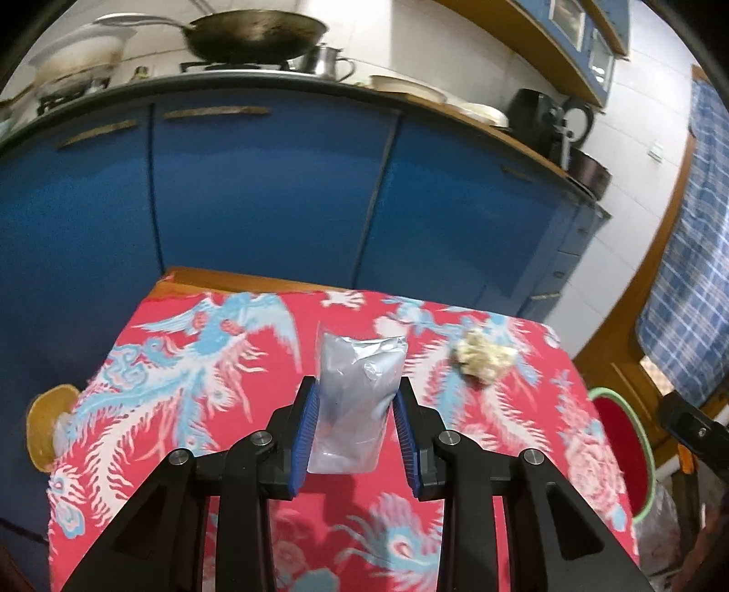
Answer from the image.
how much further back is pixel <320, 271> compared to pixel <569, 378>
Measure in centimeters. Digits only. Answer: 24.6
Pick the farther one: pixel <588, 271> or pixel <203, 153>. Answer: pixel <588, 271>
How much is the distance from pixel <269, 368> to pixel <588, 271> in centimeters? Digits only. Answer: 150.2
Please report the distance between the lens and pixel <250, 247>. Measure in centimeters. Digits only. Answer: 44.8
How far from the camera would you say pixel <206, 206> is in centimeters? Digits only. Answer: 36.6
